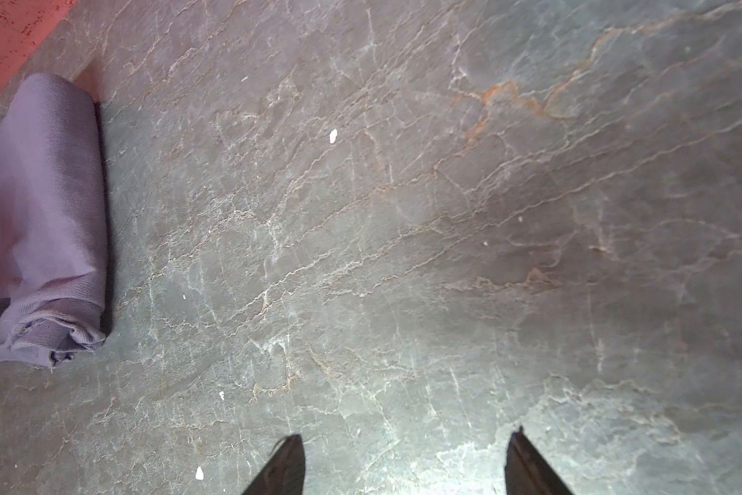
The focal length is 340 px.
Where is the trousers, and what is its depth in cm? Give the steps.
Pixel: (38, 204)
Edges: (20, 361), (29, 77)
Size in pixels = √((29 − 20)² + (361 − 77)²) = 284 px
Physical size ≈ 26.1 cm
Depth = focal length × physical size / size in pixels = 340 × 26.1 / 284 = 31.2 cm
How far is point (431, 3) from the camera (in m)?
0.182
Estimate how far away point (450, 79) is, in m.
0.175
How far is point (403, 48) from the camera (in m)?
0.189
